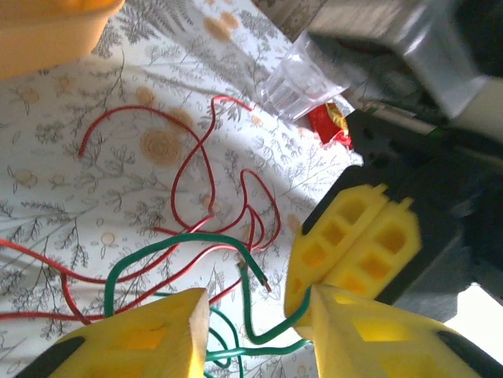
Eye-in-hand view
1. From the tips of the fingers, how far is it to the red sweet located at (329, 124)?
about 36.4 cm
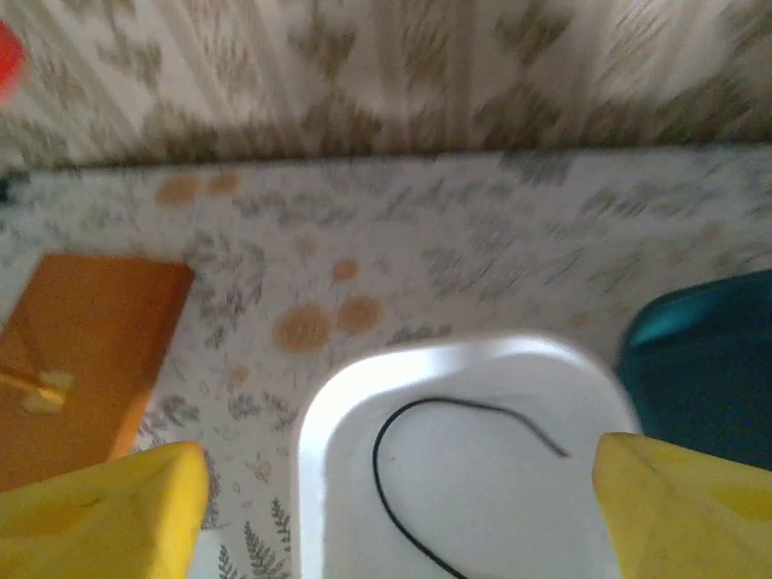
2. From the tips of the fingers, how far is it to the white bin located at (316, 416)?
about 15.5 cm
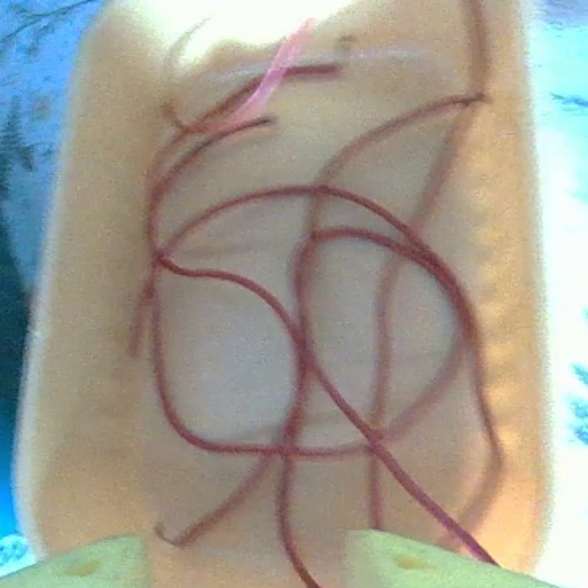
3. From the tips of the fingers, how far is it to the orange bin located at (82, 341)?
about 15.7 cm
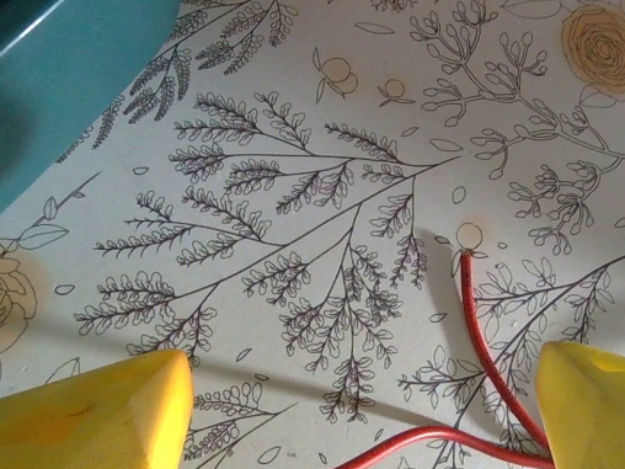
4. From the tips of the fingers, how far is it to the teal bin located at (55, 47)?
about 8.4 cm
